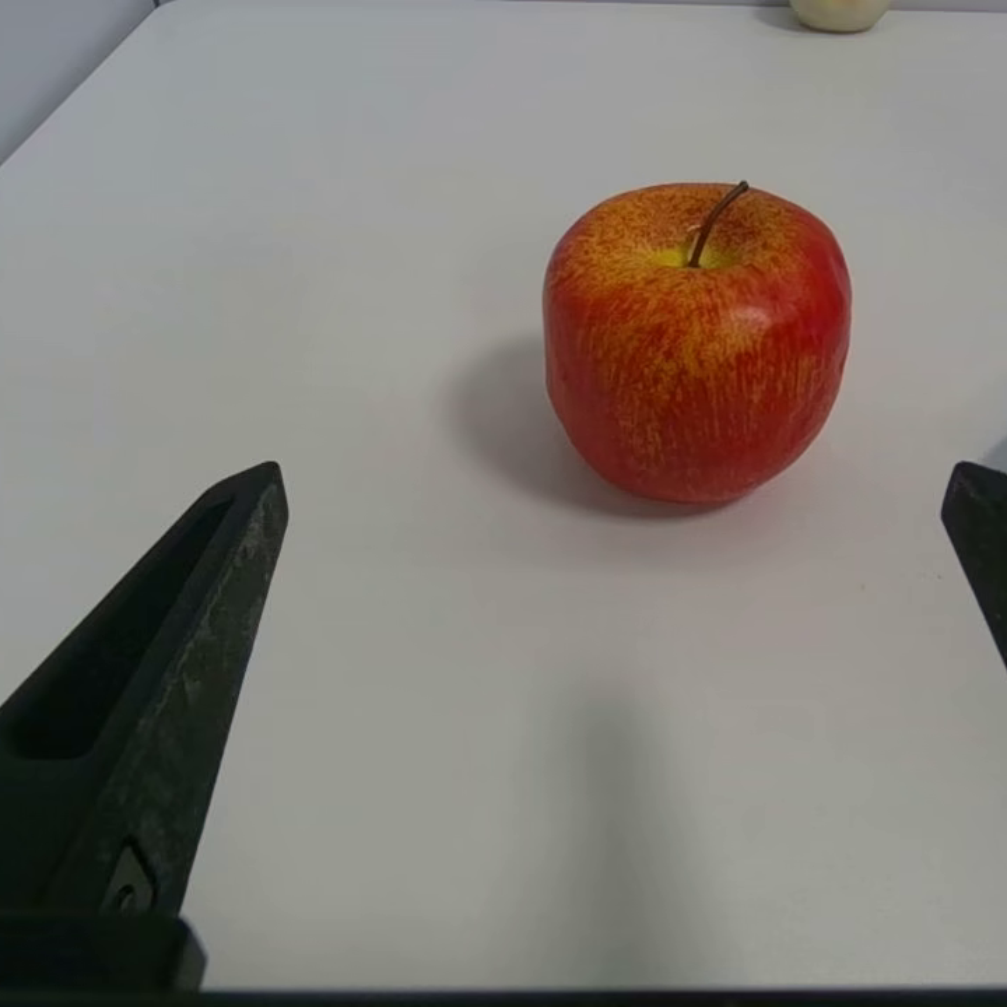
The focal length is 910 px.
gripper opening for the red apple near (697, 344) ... 7.1 cm
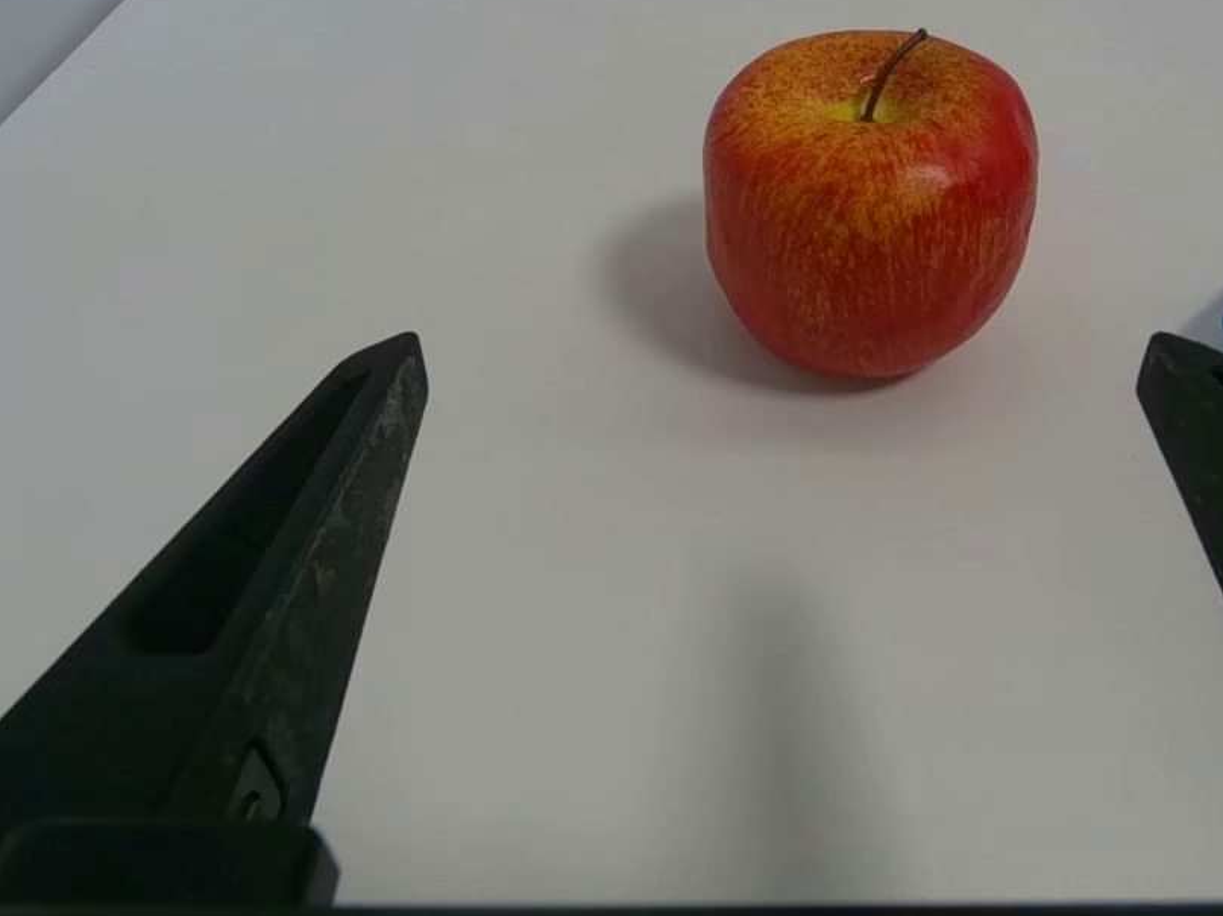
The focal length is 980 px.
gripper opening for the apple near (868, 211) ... 7.2 cm
